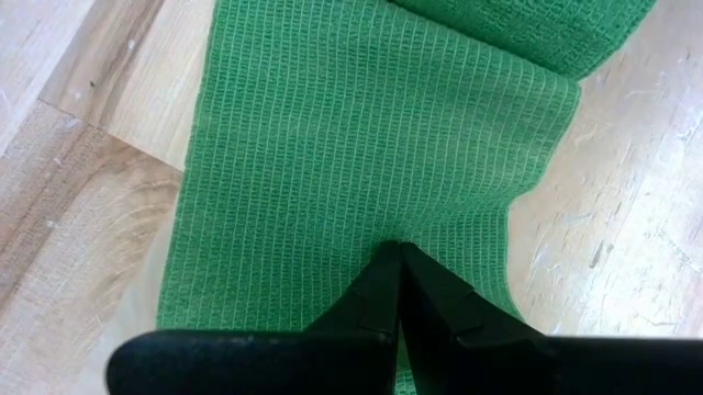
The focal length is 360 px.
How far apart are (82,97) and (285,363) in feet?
0.34

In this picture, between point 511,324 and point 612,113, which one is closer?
point 511,324

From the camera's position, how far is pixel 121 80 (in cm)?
9.8

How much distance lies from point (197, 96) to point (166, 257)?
1.84 inches

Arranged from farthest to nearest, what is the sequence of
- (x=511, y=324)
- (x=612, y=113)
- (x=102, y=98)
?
(x=612, y=113) > (x=102, y=98) > (x=511, y=324)

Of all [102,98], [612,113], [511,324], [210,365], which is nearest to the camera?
[210,365]

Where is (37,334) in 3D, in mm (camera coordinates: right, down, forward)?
(-88, 37, 97)

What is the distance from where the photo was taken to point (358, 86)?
105 millimetres

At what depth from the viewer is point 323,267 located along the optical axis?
10.6 cm

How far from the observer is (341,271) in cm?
10.6

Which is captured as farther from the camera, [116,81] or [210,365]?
[116,81]

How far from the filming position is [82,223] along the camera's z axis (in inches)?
3.87

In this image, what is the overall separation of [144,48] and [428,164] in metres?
0.09

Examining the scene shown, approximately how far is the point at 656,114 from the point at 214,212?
151 millimetres

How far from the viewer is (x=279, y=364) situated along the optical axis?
35 millimetres

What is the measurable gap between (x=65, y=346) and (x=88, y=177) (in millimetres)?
48

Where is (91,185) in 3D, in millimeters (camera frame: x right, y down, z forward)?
(-73, -4, 98)

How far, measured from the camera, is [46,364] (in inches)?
3.85

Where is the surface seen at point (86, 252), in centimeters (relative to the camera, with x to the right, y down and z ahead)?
(-7.5, 1.4, 9.9)

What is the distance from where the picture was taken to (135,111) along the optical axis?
99 mm

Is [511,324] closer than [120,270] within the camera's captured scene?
Yes

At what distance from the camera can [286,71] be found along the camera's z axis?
10.3cm
